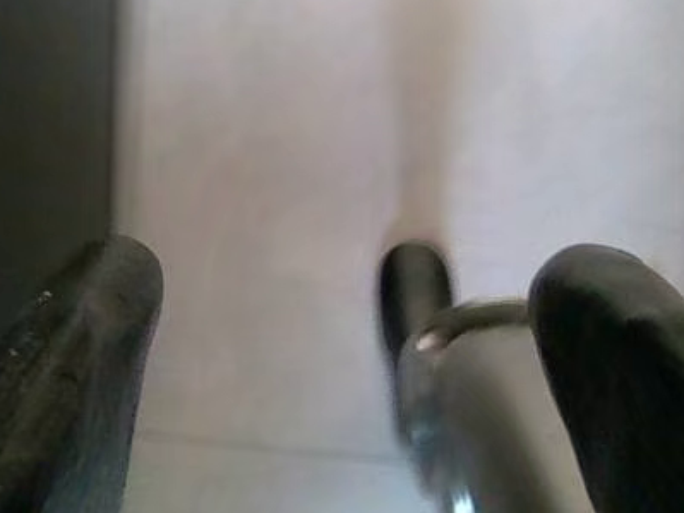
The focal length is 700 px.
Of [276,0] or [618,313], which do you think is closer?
[618,313]

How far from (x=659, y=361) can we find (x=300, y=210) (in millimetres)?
587

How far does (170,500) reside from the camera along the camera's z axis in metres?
0.668

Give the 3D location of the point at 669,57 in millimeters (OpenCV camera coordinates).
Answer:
(294, -180, 640)

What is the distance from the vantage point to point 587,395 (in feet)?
0.289

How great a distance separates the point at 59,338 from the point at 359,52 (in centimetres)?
61.0

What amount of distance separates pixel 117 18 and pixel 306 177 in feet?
0.768

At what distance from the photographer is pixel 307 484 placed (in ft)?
2.176

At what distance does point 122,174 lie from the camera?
2.157 feet

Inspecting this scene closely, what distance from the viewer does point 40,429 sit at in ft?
0.196

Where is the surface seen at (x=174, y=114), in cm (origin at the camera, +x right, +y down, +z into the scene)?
(-16.0, -13.5, 65.3)

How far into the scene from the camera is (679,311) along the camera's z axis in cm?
7.9

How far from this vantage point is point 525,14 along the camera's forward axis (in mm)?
640

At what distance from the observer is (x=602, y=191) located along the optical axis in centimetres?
64.4

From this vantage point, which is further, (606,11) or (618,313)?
(606,11)

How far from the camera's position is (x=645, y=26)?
0.640m

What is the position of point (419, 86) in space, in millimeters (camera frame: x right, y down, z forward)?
(70, -156, 644)

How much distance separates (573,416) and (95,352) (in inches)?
2.42

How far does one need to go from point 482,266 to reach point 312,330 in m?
0.167

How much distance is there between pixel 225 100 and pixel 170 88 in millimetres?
54

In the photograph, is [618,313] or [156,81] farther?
[156,81]
